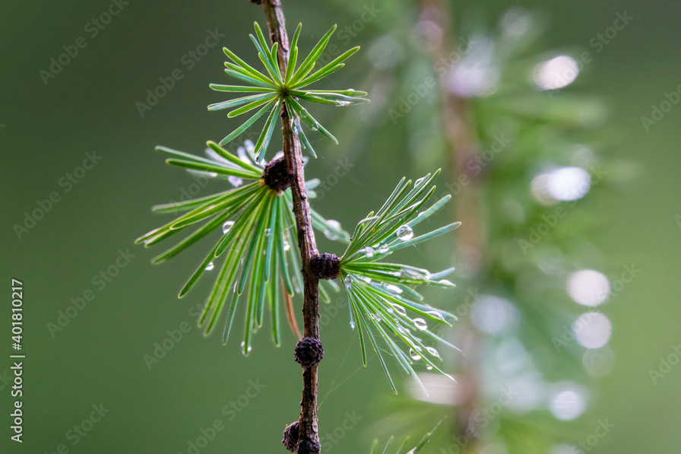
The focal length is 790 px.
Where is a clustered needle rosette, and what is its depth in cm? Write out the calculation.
Location: (396, 282)
Edges: (396, 392), (402, 179)
Apparent size = sqrt((402 - 396)^2 + (392 - 179)^2) = 213 px
Physical size ≈ 4.0 cm
Depth = focal length * physical size / apparent size = 790 * 4.0 / 213 = 14.8 cm
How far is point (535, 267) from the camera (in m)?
0.215
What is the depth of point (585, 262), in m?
0.216
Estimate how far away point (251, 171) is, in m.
0.152
